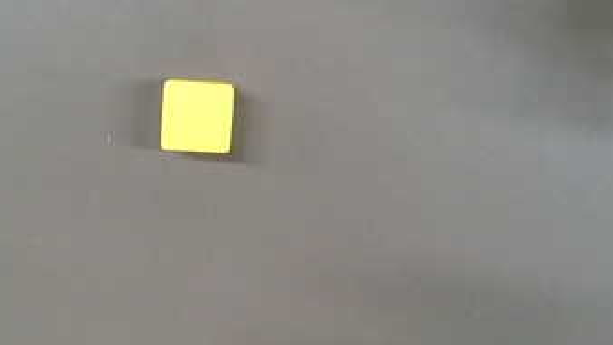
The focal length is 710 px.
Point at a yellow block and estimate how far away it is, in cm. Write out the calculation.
Pixel: (199, 106)
Opposite edges: (163, 114), (233, 119)
Size in pixels = sqrt((233 - 163)^2 + (119 - 114)^2) = 70 px
Physical size ≈ 4.9 cm
Distance from the camera = focal length * physical size / size in pixels = 710 * 4.9 / 70 = 49.7 cm
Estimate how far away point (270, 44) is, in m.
0.541
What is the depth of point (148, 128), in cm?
55.1
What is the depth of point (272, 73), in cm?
54.4
